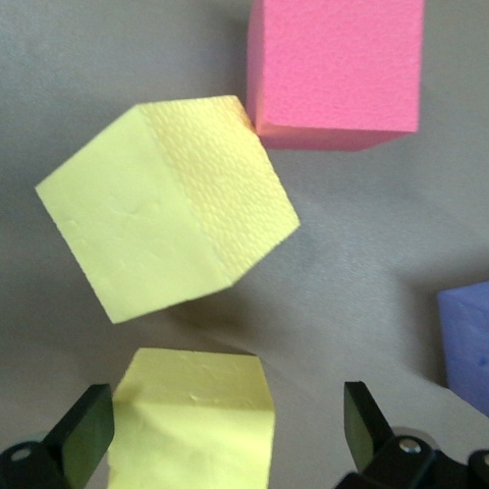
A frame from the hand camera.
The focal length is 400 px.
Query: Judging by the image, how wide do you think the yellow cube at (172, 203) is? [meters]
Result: 0.059 meters
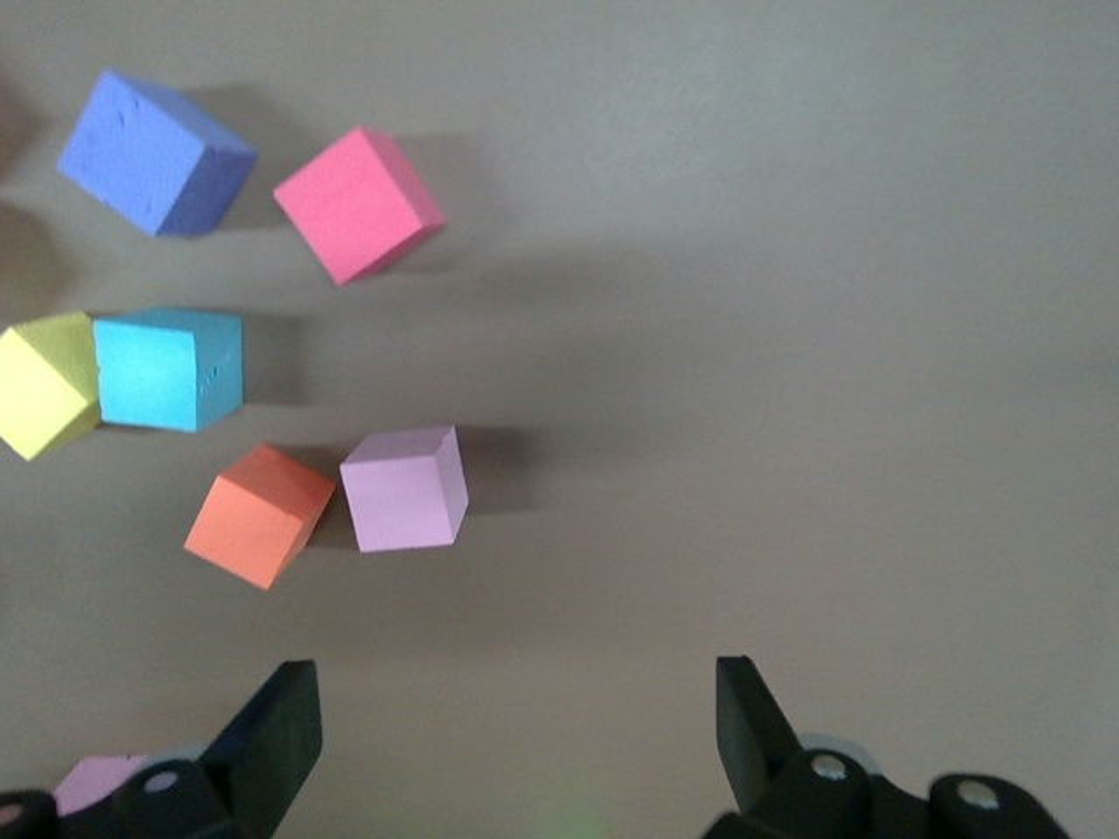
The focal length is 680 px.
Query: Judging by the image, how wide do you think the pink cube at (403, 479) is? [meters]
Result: 0.073 meters
